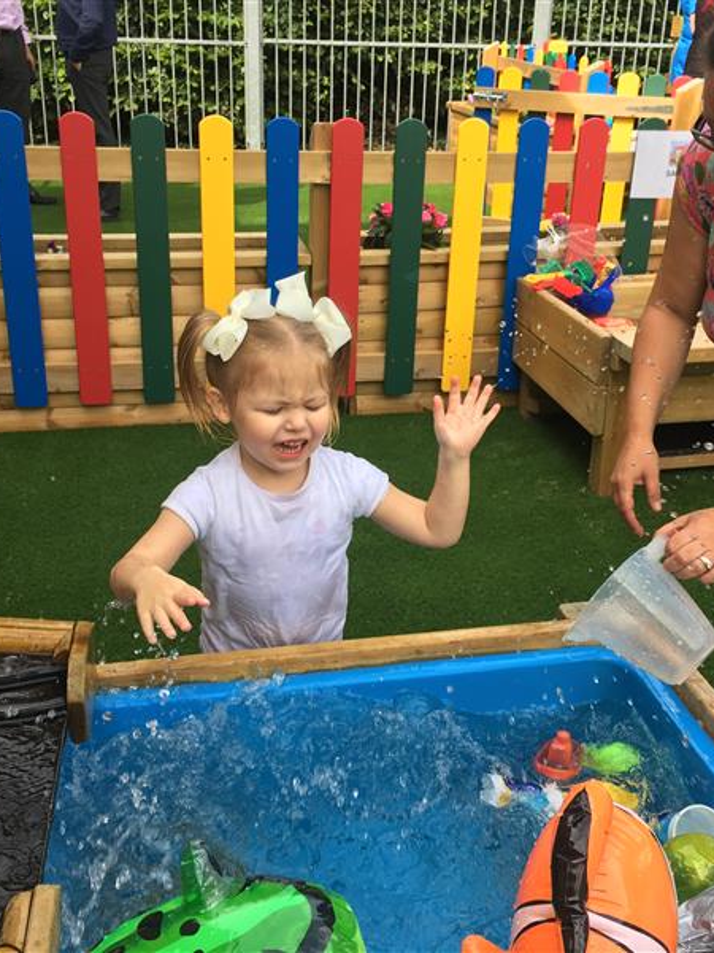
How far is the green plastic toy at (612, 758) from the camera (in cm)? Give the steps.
Edges: (582, 761), (642, 758)
True size ≈ 13.4 cm
Apparent size = √((642 - 582)² + (761 - 758)²) = 60 px
Focal length ≈ 1040 px
Depth = focal length · true size / apparent size = 1040 · 13.4 / 60 = 232.3 cm
